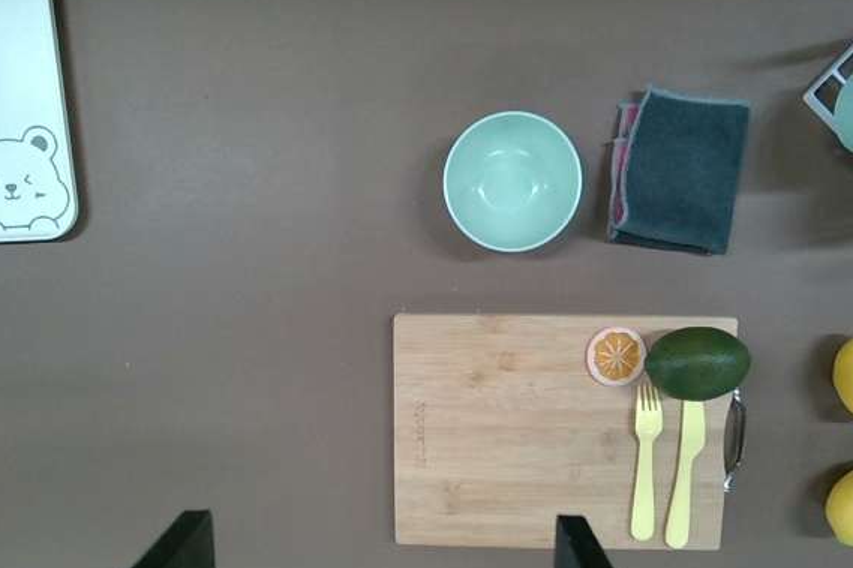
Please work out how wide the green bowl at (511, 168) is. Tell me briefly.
roughly 120 mm

